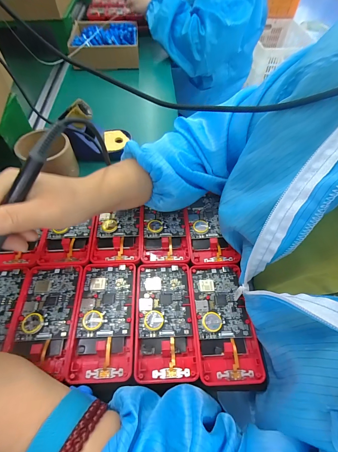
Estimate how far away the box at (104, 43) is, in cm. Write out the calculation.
Opposite edges: (68, 45), (138, 45)
Actual size ≈ 21.9 cm
Apparent size = 138 − 68 = 70 px
Focal length ≈ 230 px
Distance = focal length × actual size / apparent size = 230 × 21.9 / 70 = 72.0 cm
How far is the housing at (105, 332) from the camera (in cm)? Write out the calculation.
Opposite edges: (104, 264), (98, 383)
Actual size ≈ 12.8 cm
Apparent size = √((104 − 98)² + (383 − 264)²) = 119 px
Distance = focal length × actual size / apparent size = 230 × 12.8 / 119 = 24.7 cm
